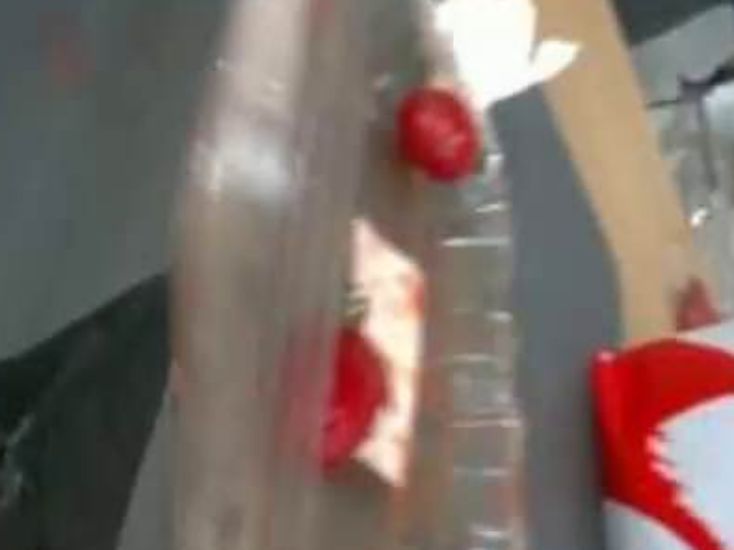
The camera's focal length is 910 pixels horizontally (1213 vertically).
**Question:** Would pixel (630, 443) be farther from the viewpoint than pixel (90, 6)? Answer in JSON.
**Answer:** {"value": true}

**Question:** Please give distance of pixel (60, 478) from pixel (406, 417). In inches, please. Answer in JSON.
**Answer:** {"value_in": 6.7}

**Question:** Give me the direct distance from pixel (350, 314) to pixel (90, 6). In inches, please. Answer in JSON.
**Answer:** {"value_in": 3.3}

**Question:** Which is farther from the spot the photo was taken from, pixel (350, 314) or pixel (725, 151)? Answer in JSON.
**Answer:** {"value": "pixel (725, 151)"}

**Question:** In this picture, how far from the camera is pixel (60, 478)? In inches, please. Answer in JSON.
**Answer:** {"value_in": 3.8}

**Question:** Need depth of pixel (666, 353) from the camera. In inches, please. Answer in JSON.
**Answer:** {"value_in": 17.1}

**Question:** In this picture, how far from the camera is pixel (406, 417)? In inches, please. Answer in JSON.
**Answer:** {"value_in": 10.2}

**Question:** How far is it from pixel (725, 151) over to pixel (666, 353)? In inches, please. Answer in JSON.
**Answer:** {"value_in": 73.0}

